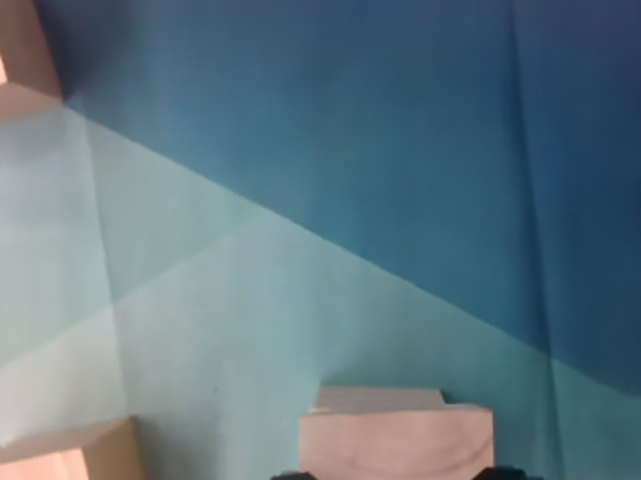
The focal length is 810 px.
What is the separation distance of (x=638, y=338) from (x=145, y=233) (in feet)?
0.806

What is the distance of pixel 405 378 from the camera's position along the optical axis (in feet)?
1.301

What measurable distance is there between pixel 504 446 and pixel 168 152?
21.7 cm

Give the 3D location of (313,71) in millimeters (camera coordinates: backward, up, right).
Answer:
(-398, 81, -3)

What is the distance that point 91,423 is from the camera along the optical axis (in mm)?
409

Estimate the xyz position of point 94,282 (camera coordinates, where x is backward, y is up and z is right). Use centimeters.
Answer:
(-40.8, -2.1, -10.8)

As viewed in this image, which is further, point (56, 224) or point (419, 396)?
point (56, 224)

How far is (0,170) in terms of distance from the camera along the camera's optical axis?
41.1cm

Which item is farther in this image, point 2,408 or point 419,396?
point 2,408

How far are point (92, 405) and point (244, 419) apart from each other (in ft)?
0.239

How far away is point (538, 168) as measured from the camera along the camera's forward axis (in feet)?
1.278

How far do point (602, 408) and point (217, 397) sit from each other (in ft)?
0.619

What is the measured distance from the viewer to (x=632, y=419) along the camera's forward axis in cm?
38.7

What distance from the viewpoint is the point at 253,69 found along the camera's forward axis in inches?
15.76

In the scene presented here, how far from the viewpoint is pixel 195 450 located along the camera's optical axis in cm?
40.5

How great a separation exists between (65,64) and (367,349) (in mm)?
198

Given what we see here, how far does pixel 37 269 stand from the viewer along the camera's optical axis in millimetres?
410

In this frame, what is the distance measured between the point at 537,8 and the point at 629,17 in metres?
0.045

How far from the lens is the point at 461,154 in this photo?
393mm

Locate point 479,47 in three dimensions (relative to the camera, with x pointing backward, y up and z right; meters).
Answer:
(-0.391, 0.093, 0.077)
